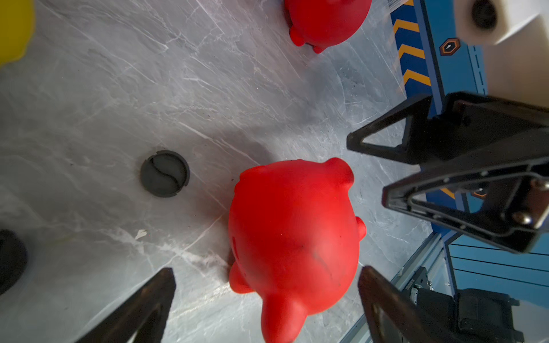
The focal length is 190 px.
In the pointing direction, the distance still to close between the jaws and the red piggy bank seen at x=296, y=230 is 28 mm.
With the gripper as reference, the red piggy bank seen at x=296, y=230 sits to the right.
